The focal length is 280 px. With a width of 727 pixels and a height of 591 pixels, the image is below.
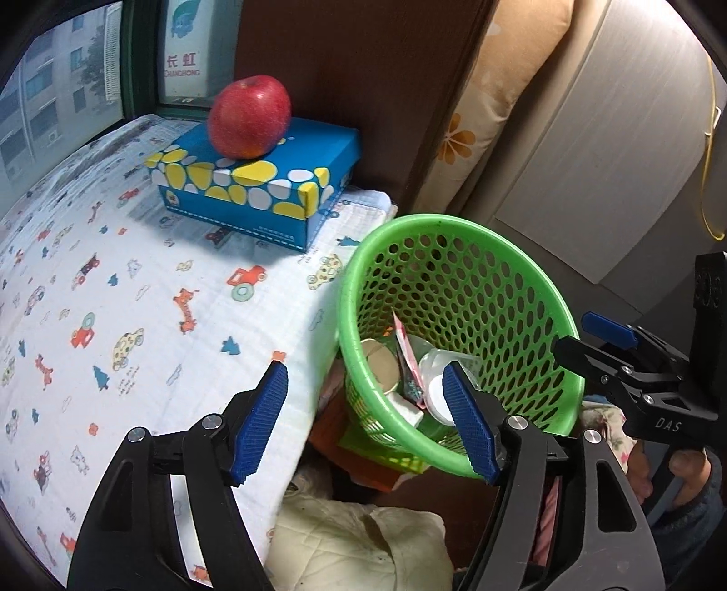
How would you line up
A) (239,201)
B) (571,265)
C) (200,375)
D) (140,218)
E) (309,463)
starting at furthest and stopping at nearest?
(571,265), (309,463), (140,218), (239,201), (200,375)

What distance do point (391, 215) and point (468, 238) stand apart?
0.110 meters

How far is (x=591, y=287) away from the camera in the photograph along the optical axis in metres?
0.583

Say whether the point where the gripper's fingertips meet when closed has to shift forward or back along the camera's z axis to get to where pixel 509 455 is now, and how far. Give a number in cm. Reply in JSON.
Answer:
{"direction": "back", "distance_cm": 6.6}

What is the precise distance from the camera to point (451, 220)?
30.3 centimetres

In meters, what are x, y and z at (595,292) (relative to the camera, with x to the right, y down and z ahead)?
(0.640, -0.004, 0.588)

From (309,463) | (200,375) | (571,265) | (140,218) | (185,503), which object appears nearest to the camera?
(185,503)

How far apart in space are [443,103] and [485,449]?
33.7 centimetres

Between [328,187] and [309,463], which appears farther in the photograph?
[309,463]

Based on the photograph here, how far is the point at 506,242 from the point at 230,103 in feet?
1.097

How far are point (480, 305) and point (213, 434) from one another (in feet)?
1.200

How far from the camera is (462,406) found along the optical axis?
9.4 cm

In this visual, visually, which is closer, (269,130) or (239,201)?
(269,130)

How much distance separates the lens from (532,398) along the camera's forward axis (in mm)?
263

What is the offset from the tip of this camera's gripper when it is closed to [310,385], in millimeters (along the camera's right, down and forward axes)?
(-44, 39, 83)

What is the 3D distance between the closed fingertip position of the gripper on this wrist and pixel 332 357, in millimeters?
104

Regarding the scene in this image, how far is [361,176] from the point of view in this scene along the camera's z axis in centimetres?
36.8

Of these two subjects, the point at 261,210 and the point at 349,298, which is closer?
the point at 349,298

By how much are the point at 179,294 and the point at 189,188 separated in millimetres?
113

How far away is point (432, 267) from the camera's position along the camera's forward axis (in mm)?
350

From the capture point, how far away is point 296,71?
268 millimetres

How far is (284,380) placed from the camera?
11.5cm

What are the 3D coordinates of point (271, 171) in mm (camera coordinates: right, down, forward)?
(-86, -113, 231)

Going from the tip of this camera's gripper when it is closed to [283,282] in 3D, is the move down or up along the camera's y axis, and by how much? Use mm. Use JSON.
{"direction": "up", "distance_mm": 46}

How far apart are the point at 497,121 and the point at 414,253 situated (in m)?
0.439

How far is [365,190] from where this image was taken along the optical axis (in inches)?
14.39

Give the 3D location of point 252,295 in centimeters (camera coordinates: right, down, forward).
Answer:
(-10.7, 0.2, 25.0)
